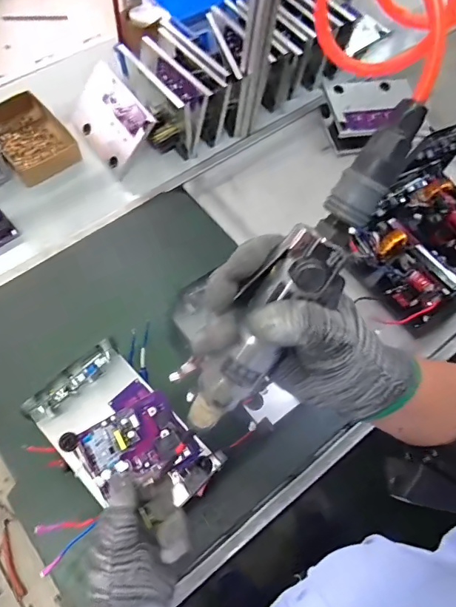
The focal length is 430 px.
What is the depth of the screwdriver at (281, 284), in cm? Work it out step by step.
Edge pixels: (427, 109), (190, 348)
Real size parallel to the image plane ≈ 22.7 cm
Size in pixels = √((427 - 190)² + (348 - 109)²) = 337 px
Distance from the camera = focal length × real size / size in pixels = 430 × 22.7 / 337 = 29.0 cm
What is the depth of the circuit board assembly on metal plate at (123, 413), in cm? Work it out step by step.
Edge pixels: (55, 376), (184, 506)
Real size parallel to the image plane ≈ 24.3 cm
Size in pixels = √((184 - 55)² + (506 - 376)²) = 183 px
Distance from the camera = focal length × real size / size in pixels = 430 × 24.3 / 183 = 57.1 cm
